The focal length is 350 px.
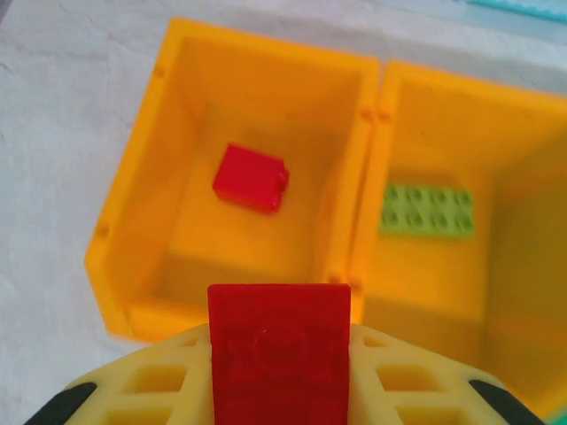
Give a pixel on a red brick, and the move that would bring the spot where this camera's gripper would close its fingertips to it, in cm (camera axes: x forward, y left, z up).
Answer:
(278,336), offset (-3.1, 0.1, 1.3)

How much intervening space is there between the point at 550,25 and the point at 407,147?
7.83 inches

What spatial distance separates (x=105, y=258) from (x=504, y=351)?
0.227 metres

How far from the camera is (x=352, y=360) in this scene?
0.222 ft

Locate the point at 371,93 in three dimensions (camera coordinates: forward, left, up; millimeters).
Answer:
(182, -49, 63)

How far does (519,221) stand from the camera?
0.216 metres

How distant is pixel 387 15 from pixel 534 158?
0.536 ft

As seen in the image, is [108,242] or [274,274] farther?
[274,274]

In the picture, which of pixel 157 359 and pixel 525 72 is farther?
pixel 525 72

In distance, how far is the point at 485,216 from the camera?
24.5cm

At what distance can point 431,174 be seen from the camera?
0.250 m

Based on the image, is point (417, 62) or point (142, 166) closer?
point (142, 166)

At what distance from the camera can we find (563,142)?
0.633 ft

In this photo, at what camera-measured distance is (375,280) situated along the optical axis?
0.771ft

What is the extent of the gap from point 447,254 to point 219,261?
158mm

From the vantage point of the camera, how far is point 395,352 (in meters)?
0.070

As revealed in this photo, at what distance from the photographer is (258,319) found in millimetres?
62

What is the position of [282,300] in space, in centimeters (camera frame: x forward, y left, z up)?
(6.3, -0.1, -1.6)
